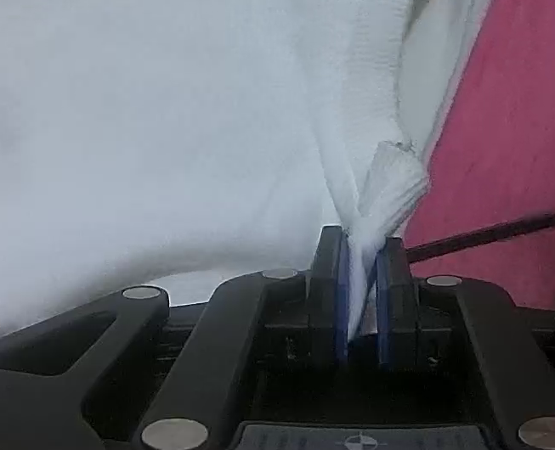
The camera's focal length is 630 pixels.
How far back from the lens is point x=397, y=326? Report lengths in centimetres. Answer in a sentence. The camera sees point x=397, y=326 at a depth of 10 centimetres.
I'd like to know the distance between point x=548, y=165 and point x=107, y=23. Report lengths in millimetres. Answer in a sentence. The distance separating point x=548, y=165 and point x=107, y=23 is roughly 172 millimetres.
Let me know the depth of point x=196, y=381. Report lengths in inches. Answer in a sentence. Point x=196, y=381 sits 3 inches from the camera.
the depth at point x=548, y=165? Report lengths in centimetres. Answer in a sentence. Looking through the camera, point x=548, y=165 is about 23 centimetres away.
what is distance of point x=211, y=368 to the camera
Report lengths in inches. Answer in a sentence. Point x=211, y=368 has a depth from the camera of 3 inches.
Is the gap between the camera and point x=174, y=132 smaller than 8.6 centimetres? no
